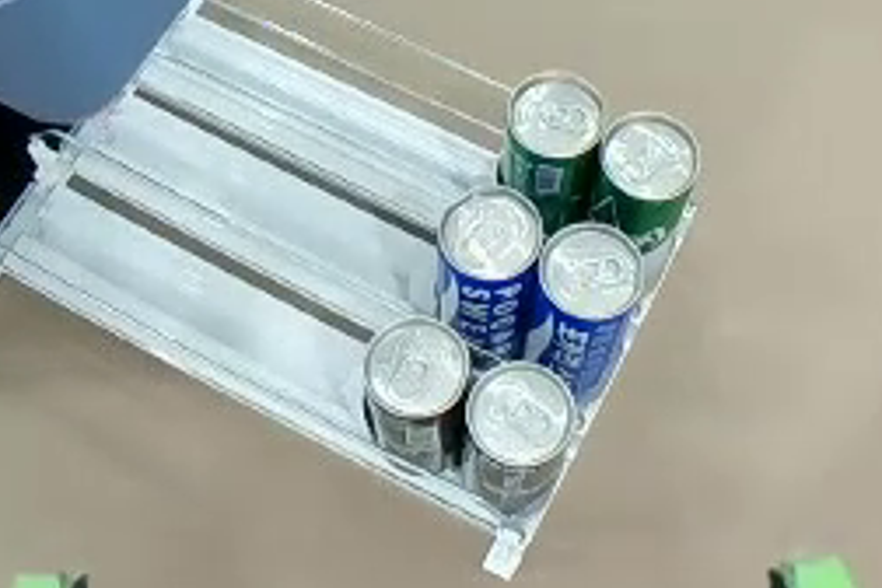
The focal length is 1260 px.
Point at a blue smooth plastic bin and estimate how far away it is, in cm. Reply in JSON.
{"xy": [54, 47], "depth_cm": 48.6}
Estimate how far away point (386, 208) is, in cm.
77.1
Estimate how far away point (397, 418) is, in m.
0.595
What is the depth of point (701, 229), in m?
0.772
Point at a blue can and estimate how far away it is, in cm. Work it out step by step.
Location: (488, 232)
Endpoints: (442, 274), (533, 274)
Apparent span = 533 - 442 = 91 px
True span ≈ 4.4 cm
Distance = focal length × true span / apparent span = 1260 × 4.4 / 91 = 60.9 cm
